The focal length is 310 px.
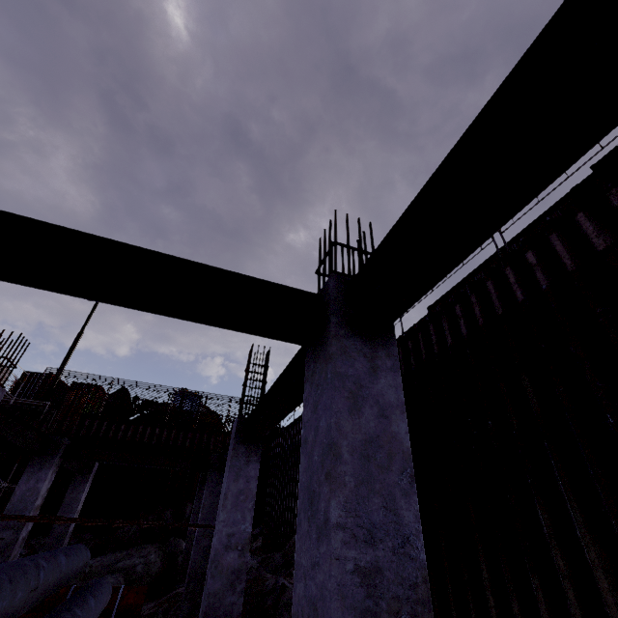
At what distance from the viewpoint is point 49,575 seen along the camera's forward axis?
466cm

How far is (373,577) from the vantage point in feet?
5.46

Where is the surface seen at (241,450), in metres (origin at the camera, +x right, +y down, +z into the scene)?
(-1.38, 2.91, 6.35)

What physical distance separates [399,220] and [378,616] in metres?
2.25

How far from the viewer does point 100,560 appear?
13633 millimetres

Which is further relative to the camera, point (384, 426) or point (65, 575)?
point (65, 575)

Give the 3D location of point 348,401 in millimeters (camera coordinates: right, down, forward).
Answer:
(275, 649, 2174)

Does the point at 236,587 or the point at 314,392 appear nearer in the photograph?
the point at 314,392

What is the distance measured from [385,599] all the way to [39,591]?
5524 millimetres

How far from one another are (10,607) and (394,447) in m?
4.93

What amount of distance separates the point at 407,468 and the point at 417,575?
542 mm

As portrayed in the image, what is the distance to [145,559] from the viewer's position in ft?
44.9

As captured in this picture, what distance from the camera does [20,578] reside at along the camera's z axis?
12.5 feet

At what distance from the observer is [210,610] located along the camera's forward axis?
495 cm

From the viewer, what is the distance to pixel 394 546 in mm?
1785

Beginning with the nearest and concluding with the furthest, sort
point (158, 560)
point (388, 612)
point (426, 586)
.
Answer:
point (388, 612) → point (426, 586) → point (158, 560)

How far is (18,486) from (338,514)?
36.7ft

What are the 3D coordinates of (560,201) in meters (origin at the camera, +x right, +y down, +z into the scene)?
(6.92, -2.96, 8.50)

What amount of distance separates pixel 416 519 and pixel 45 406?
2300 cm

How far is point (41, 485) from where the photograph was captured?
866 cm

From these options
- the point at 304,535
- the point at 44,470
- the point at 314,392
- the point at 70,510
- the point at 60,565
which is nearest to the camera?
the point at 304,535

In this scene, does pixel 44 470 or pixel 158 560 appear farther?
pixel 158 560

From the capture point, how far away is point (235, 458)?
6.23 meters
